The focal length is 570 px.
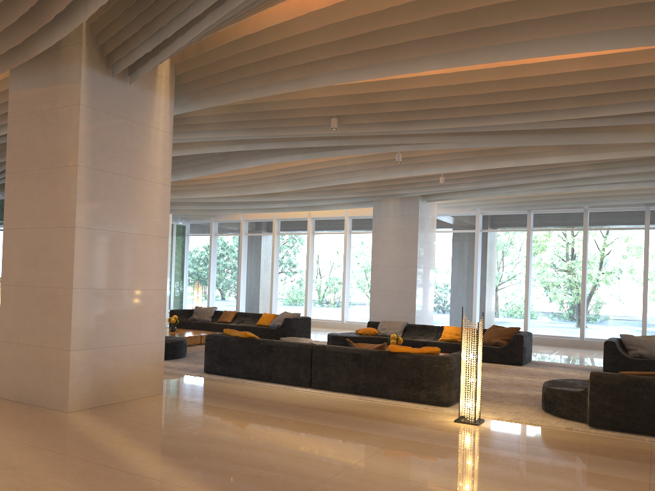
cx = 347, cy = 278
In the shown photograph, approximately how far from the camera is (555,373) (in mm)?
9496

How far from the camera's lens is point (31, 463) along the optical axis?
4.14 metres

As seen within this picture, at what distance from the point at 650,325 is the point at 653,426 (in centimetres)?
933

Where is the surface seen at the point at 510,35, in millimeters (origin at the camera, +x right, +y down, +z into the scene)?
(1444, -2152, 5027)

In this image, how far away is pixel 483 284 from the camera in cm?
1567

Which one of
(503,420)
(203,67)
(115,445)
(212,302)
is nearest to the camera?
(115,445)

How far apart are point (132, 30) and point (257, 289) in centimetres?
1441

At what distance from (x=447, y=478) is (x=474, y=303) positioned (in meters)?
11.8

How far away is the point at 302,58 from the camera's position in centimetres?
589

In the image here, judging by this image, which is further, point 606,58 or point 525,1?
point 606,58

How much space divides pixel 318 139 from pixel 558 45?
4.32 m

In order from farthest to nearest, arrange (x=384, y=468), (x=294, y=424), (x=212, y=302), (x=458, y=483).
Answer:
(x=212, y=302)
(x=294, y=424)
(x=384, y=468)
(x=458, y=483)

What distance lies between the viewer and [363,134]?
7.99m

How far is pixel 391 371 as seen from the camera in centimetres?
682

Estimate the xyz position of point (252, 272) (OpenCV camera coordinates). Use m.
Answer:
(-3.25, -0.21, 19.56)

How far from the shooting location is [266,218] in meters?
19.1

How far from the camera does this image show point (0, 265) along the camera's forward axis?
15.0 meters

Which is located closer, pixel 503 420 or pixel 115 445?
pixel 115 445

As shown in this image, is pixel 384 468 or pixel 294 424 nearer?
pixel 384 468

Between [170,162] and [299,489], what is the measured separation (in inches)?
177

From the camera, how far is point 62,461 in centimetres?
422

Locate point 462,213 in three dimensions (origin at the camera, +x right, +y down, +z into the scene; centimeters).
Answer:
(323, -181, 1595)

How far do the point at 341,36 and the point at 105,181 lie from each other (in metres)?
2.88
